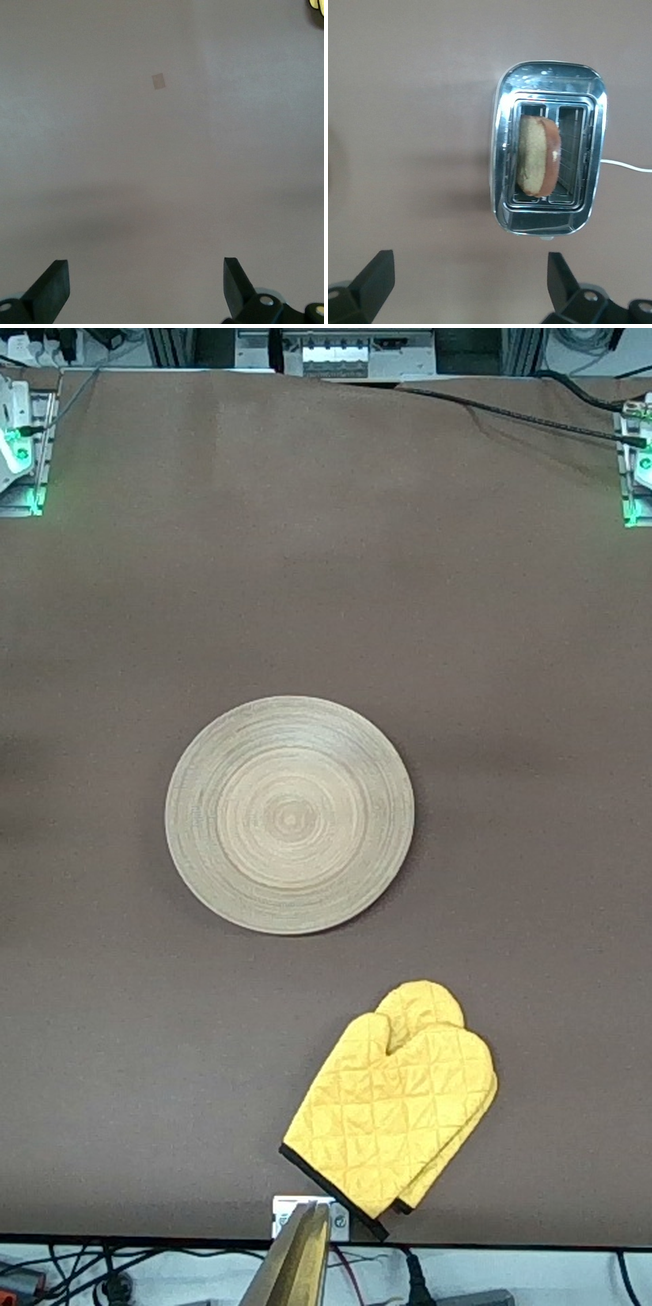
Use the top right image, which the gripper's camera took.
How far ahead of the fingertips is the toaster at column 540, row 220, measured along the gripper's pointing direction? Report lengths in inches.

Counting only the direction the gripper points, the toaster at column 540, row 220 is ahead of the jaw tips by 8.5in.

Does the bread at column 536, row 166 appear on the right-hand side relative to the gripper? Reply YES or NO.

YES

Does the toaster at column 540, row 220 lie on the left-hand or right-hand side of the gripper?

To center on the toaster at column 540, row 220, the arm must translate right.

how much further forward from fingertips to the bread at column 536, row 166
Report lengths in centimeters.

Ignoring sideways offset, the bread at column 536, row 166 is ahead of the fingertips along the gripper's pointing direction by 18.0cm.

